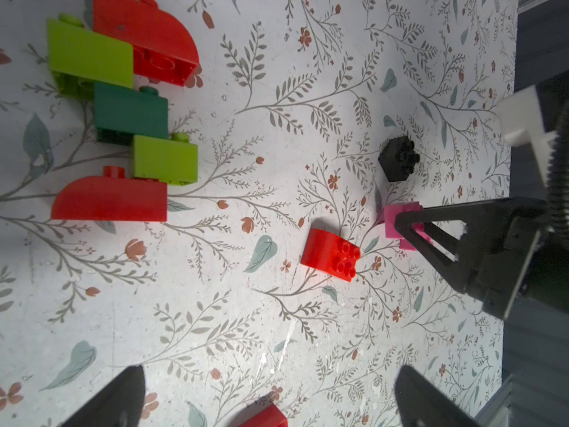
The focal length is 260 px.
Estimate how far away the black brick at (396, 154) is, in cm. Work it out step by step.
Real size ≈ 4.3 cm
Opposite edges: (390, 139), (407, 178)
Size in pixels = √((407 − 390)² + (178 − 139)²) = 43 px
Distance = focal length × real size / size in pixels = 260 × 4.3 / 43 = 26.0 cm
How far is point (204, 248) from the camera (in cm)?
17.9
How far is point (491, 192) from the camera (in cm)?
44.6
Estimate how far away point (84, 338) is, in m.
0.146
